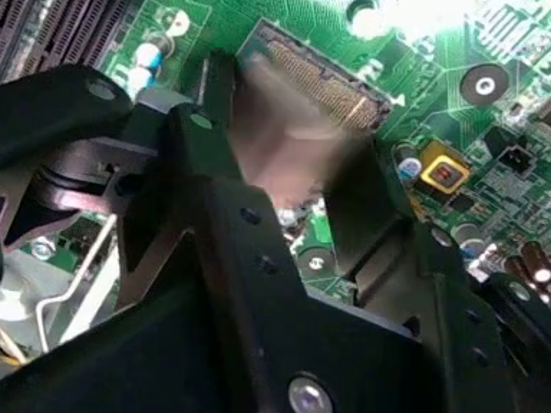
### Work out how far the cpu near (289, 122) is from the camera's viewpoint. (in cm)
14.2

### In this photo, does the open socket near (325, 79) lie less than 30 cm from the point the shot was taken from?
Yes.

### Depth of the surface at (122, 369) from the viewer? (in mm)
65

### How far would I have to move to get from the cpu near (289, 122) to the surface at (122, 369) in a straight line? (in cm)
8.9

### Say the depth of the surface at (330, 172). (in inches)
5.9

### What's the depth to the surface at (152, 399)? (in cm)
6.4

